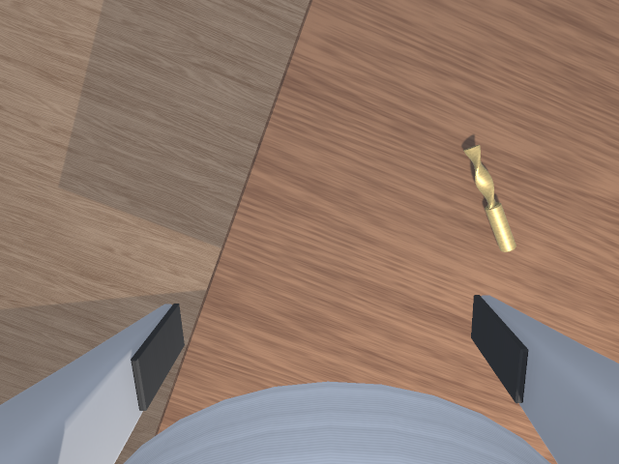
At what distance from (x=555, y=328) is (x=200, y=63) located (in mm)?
1012

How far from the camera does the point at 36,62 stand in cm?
108.2

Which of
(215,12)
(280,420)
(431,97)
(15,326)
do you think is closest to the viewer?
(280,420)

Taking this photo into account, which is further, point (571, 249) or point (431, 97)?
point (571, 249)

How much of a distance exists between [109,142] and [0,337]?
70.2cm

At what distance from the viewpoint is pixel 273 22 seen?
3.447 feet

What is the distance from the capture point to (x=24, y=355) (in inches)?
51.03

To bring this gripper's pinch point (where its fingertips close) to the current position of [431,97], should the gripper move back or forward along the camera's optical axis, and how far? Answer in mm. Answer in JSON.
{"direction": "forward", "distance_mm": 139}

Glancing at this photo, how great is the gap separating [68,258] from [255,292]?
3.603 ft

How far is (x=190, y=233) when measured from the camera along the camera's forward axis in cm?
119.1

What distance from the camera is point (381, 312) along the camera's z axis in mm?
331

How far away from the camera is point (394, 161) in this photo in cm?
30.1

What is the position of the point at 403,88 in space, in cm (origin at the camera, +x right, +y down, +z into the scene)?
(6.4, -9.7, 28.9)

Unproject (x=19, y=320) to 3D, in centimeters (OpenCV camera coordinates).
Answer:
(-86.1, 26.3, 126.7)

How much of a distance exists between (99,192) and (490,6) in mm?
1129

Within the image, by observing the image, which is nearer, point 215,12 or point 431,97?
point 431,97

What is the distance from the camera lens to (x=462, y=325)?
332mm

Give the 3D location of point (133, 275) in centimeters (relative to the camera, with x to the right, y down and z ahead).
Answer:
(-50.5, 12.4, 122.5)

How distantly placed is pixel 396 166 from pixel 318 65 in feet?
0.286

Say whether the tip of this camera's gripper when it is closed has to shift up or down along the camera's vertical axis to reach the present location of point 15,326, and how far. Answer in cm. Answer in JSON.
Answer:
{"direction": "down", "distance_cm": 25.0}

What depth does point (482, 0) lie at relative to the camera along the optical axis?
0.900 feet

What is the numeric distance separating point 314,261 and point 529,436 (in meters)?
0.237

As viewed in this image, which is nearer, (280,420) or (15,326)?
(280,420)

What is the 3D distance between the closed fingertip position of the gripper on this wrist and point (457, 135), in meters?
0.200

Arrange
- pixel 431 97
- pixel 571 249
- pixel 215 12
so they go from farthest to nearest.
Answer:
pixel 215 12
pixel 571 249
pixel 431 97

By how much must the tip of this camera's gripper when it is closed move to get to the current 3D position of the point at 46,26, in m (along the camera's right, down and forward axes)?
(-0.659, -0.543, 0.910)

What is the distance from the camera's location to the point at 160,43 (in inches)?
41.99
